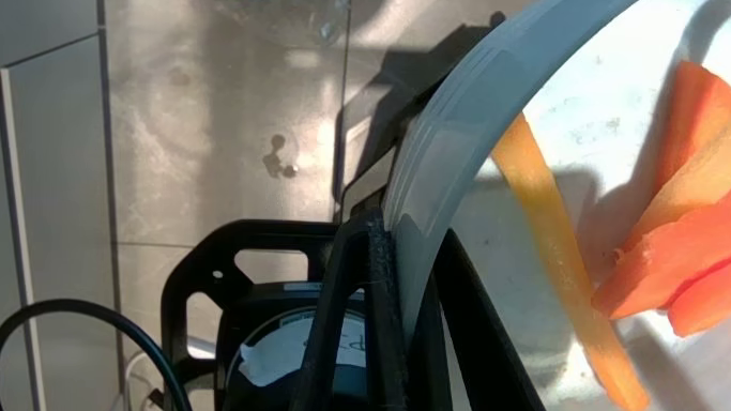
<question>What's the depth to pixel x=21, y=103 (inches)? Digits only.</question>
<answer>27.4</answer>
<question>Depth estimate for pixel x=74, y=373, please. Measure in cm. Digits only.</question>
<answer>88.8</answer>
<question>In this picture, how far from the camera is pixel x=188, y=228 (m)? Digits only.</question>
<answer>1.137</answer>
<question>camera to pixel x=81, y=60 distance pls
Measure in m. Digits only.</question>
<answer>0.872</answer>
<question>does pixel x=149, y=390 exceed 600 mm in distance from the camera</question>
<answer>yep</answer>
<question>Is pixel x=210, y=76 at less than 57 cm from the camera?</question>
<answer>nope</answer>
